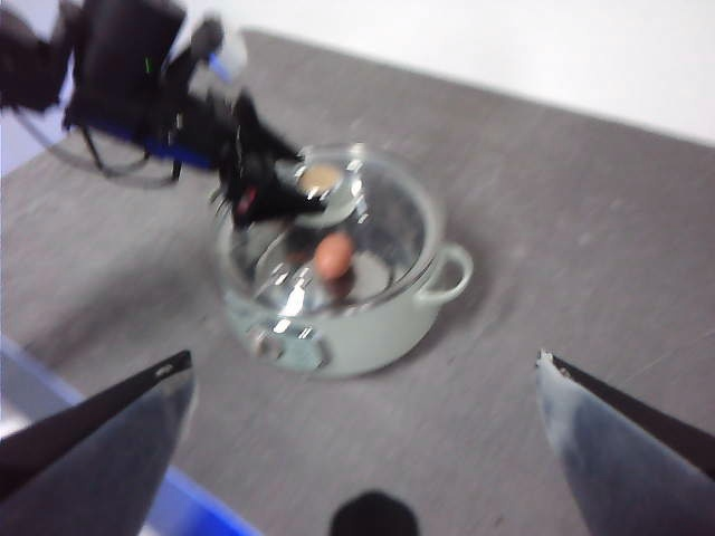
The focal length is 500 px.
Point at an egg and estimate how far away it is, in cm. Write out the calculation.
Pixel: (333, 251)
Edge pixels: (334, 233), (334, 279)
Apparent size = 279 - 233 = 46 px
Actual size: about 5.2 cm
Distance = focal length * actual size / apparent size = 500 * 5.2 / 46 = 56.5 cm
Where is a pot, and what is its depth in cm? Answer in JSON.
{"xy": [341, 328], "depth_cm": 45.7}
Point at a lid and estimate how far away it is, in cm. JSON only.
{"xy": [371, 194], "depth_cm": 58.4}
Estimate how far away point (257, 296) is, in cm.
46.6
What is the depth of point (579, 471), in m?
0.111
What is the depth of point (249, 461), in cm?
50.2
